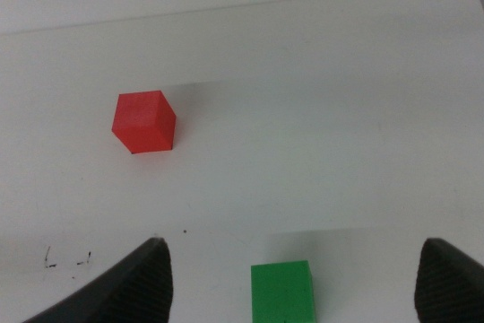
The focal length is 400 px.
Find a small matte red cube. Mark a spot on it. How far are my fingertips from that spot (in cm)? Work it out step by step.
Where the fingertips would meet: at (294, 268), depth ≈ 11.9 cm
Small matte red cube: at (144, 116), depth ≈ 45.0 cm
Forward = object depth − fingertip depth = 45.0 − 11.9 = 33.1 cm
Right of the fingertips ≈ -14.7 cm
Down from the fingertips ≈ -8.1 cm
Total distance = √(forward² + right² + down²) = √(33.1² + (-14.7)² + (-8.1)²) = 37.1 cm
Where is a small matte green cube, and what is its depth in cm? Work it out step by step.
Pixel: (282, 288)
Edges: (252, 293), (312, 291)
Span in the image = √((312 − 252)² + (293 − 291)²) = 60 px
Actual span ≈ 5.0 cm
Distance = focal length × actual span / span in the image = 400 × 5.0 / 60 = 33.3 cm
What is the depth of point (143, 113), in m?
0.45
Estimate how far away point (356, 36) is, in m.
0.53
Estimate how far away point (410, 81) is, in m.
0.48
